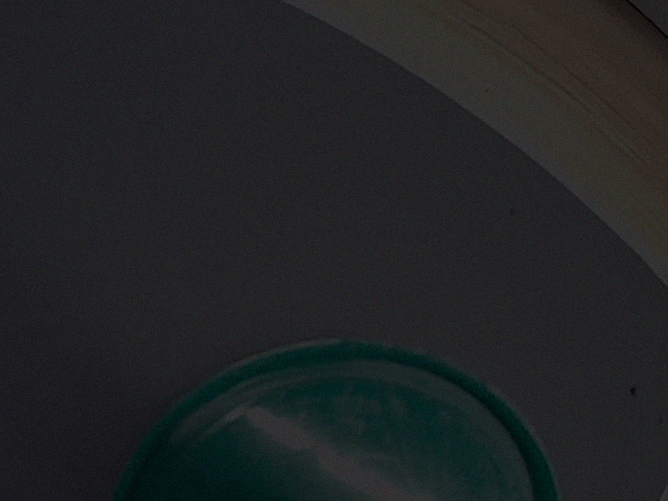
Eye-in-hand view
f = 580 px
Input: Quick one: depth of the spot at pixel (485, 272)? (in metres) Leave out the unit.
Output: 0.107
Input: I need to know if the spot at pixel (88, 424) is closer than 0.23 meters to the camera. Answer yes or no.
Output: Yes.
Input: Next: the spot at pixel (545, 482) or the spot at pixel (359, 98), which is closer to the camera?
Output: spot at pixel (545, 482)
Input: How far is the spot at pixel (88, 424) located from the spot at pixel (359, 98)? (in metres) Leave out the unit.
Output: 0.084
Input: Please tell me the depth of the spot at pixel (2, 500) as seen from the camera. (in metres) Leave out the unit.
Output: 0.084
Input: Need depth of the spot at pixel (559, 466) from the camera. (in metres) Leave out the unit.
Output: 0.098
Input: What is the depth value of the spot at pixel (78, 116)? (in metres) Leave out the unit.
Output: 0.107
